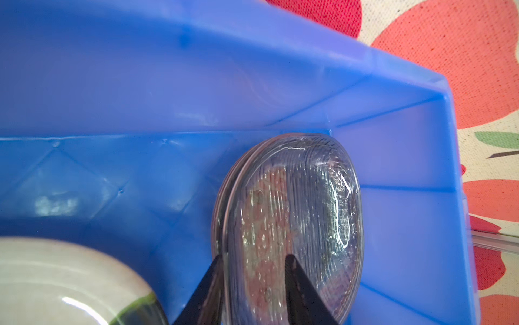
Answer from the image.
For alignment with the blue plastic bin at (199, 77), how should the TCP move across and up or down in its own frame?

19 mm left / 83 mm up

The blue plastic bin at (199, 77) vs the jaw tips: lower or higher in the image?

Higher

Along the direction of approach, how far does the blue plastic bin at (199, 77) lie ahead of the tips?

About 7 mm

